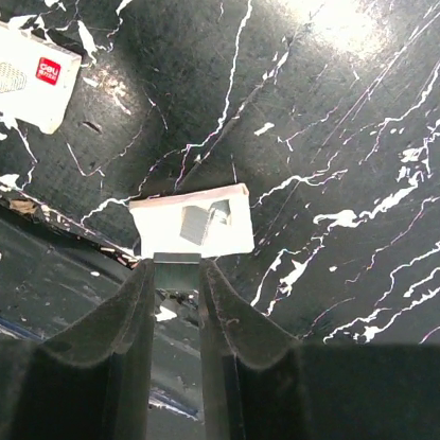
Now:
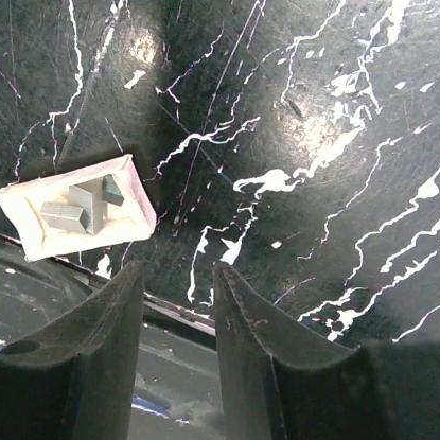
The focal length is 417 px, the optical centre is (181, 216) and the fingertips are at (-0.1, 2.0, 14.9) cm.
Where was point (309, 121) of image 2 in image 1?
[380, 177]
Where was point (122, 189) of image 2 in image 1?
[233, 211]
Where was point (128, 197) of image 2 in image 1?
[236, 219]
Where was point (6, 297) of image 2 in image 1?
[81, 298]
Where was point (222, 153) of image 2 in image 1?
[312, 193]
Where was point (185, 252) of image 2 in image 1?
[259, 269]
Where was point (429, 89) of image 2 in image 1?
out of view
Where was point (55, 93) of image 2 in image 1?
[197, 130]
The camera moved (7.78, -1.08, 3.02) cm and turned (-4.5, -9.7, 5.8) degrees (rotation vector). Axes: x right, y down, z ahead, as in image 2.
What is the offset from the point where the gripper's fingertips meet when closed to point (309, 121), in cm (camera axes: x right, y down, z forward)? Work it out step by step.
Match in image 1: (380, 177)
Lens distortion: small
Without the rotation = (380, 177) rotated by (4.5, 9.7, -5.8) degrees = (471, 112)
Parallax in x = 471 - 309 = 162 px
Pixels from centre = 471 - 181 = 290 px
Depth = (focal length · move right - pixels from centre · move ahead) / parallax = (417 · 7.78 - 290 · 3.02) / 162 = (3244.26 - 875.8) / 162 = 2368.46 / 162 = 14.6 cm
Right of the camera = (x - centre x) · depth / focal length = (309 - 181) · 14.6 / 417 = 4.5 cm
Down from the camera = (y - centre y) · depth / focal length = (121 - 216) · 14.6 / 417 = -3.3 cm
From the fingertips = (right, down, depth) - fingertips = (4.5, -3.3, 14.6) - (-0.1, 2.0, 14.9) = (4.6, -5.3, -0.3) cm
If I closed now, would that point be between the fingertips? no
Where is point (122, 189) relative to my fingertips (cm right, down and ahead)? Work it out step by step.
Match in image 1: (233, 211)
Lens distortion: small
Without the rotation = (233, 211) rotated by (4.5, 9.7, -5.8) degrees = (305, 168)
Parallax in x = 305 - 122 = 183 px
Pixels from centre = 305 - 181 = 124 px
Depth = (focal length · move right - pixels from centre · move ahead) / parallax = (417 · 7.78 - 124 · 3.02) / 183 = (3244.26 - 374.48) / 183 = 2869.78 / 183 = 15.7 cm
Right of the camera = (x - centre x) · depth / focal length = (122 - 181) · 15.7 / 417 = -2.2 cm
Down from the camera = (y - centre y) · depth / focal length = (189 - 216) · 15.7 / 417 = -1.0 cm
From the fingertips = (right, down, depth) - fingertips = (-2.2, -1.0, 15.7) - (-0.1, 2.0, 14.9) = (-2.1, -3.0, 0.8) cm
If I closed now, would that point be between the fingertips? no
